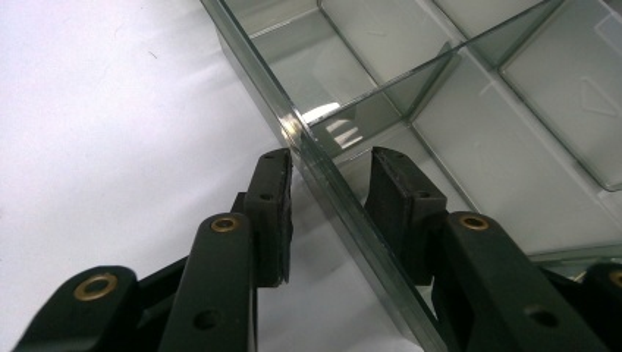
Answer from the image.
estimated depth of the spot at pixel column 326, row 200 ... 107 mm
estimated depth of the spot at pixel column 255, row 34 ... 131 mm
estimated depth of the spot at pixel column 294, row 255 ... 106 mm
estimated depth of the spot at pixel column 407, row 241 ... 73 mm
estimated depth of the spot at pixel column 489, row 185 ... 102 mm
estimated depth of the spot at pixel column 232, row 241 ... 61 mm
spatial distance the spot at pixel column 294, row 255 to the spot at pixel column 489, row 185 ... 67 mm
